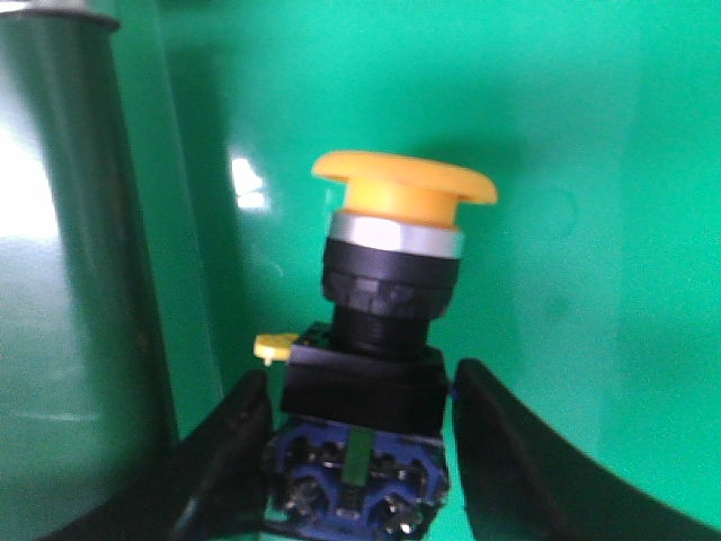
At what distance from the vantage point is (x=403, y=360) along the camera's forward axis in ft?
0.335

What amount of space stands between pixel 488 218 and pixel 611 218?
3.6cm

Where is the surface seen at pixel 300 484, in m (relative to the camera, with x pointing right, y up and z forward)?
(-0.009, -0.035, 0.087)

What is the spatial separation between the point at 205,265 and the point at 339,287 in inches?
2.76

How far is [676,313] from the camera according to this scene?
170 millimetres

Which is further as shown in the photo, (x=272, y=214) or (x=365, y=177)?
(x=272, y=214)

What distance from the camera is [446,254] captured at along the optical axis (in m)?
0.102

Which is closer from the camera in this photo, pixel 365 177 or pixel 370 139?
pixel 365 177

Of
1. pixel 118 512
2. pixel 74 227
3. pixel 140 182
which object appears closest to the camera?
pixel 118 512

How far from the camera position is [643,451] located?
0.585 ft

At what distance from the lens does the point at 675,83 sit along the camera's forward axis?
156mm

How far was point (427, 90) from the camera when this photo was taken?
0.508ft

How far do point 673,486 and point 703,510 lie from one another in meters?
0.015

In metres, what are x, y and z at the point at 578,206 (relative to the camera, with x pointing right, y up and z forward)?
(0.065, 0.015, 0.163)

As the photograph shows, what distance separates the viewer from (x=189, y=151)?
15.4cm

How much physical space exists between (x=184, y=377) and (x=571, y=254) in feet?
0.385

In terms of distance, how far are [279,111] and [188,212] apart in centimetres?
3.8

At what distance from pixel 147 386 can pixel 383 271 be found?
0.172 ft

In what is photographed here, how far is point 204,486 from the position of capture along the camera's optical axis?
74mm

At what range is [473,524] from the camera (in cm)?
6.3

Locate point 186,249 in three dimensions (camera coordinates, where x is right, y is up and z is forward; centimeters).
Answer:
(-4.8, 0.2, 15.5)

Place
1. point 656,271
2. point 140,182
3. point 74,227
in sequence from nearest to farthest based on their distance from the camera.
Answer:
1. point 74,227
2. point 140,182
3. point 656,271

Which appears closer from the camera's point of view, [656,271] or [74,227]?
[74,227]
